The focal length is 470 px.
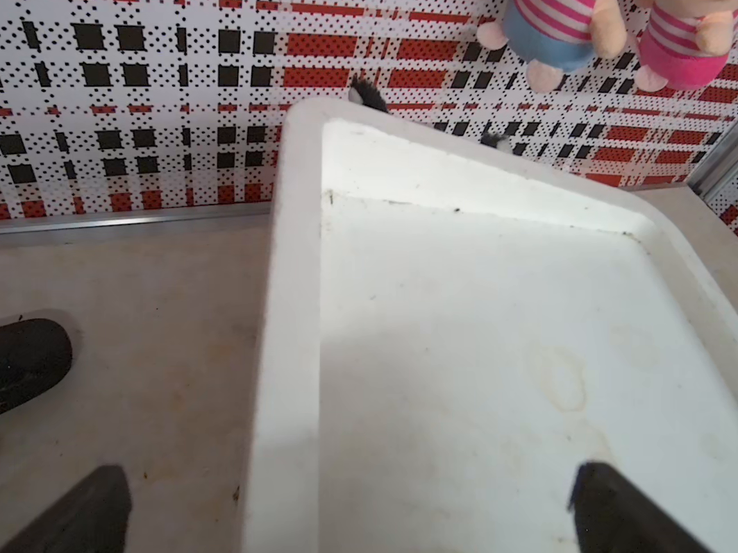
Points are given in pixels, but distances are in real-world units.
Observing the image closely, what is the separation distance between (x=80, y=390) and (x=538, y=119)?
21.98 inches

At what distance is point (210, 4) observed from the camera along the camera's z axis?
348 millimetres

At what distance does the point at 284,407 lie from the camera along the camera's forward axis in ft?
0.318

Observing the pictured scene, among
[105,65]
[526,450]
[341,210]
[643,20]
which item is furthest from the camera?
[643,20]

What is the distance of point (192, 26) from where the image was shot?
0.358 m

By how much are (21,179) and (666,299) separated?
499 mm

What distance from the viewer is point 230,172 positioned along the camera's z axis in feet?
1.592

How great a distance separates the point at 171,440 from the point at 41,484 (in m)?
0.079

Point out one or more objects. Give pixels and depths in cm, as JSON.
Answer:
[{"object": "cabinet", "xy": [468, 351], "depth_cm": 15.5}]

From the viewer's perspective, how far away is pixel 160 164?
0.449 m

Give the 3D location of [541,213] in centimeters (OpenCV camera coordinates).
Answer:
(7.5, -2.7, 20.7)

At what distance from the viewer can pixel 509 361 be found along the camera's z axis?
159mm

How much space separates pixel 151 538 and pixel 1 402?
129 mm

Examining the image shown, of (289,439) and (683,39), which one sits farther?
(683,39)

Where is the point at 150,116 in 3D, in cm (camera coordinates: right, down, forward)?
(-20.1, -13.8, 40.7)

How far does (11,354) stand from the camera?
12.60 inches

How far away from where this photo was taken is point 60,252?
409 mm

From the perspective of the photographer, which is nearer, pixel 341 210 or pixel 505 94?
pixel 341 210
